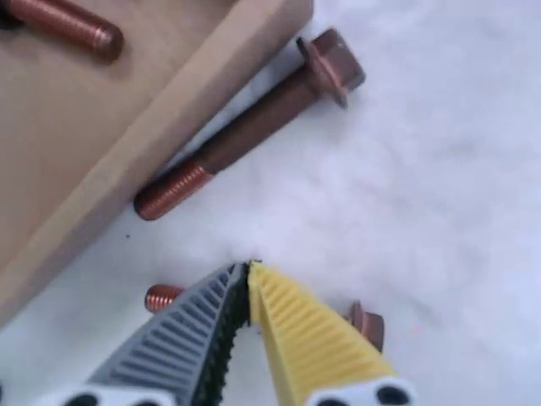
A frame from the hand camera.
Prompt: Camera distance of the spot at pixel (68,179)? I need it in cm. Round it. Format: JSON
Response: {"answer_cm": 14}

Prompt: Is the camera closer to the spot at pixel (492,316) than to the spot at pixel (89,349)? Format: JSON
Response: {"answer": true}

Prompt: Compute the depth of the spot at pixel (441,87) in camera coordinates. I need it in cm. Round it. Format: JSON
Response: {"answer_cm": 11}

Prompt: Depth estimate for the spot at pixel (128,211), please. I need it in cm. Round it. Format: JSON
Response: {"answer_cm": 14}

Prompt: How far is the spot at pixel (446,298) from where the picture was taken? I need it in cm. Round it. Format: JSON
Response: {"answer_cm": 13}

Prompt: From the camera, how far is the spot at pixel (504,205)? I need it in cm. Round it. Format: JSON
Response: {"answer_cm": 12}

